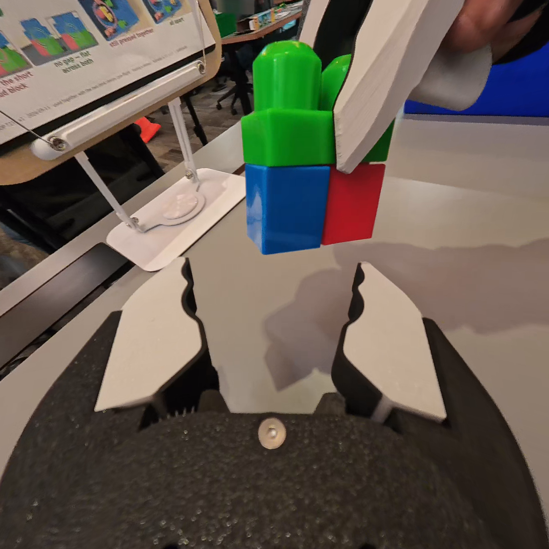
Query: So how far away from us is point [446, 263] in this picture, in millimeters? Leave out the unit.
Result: 231
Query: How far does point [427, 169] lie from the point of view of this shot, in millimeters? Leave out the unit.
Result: 323
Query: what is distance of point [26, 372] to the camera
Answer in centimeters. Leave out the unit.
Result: 25.2
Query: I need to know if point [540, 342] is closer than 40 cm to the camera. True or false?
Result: True
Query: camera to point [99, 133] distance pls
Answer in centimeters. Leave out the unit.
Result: 22.1
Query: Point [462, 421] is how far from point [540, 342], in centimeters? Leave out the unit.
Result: 19.7
